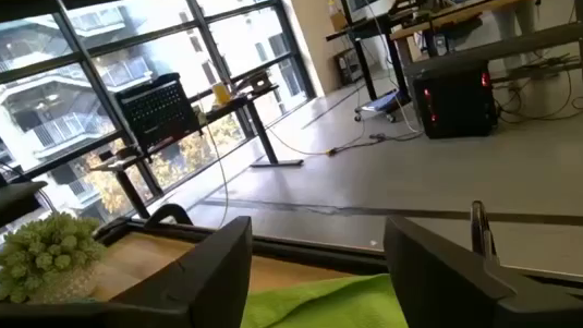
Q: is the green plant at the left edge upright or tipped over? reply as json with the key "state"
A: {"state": "upright"}
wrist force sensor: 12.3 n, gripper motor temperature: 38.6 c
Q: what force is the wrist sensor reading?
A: 12.3 n
Q: Can you tell how far the spread lime towel near (x=327, y=316) is from the camera?
A: 0.31 metres
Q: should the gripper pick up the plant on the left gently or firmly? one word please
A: gently
Q: How far back from the lens is the surface at (x=161, y=141)?
A: 2.14 metres
Q: Given 1.2 metres, is the surface at (x=62, y=178) nearer the camera than that? Write 1 for yes and 0 for no.
A: 0
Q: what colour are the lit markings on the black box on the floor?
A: glowing red
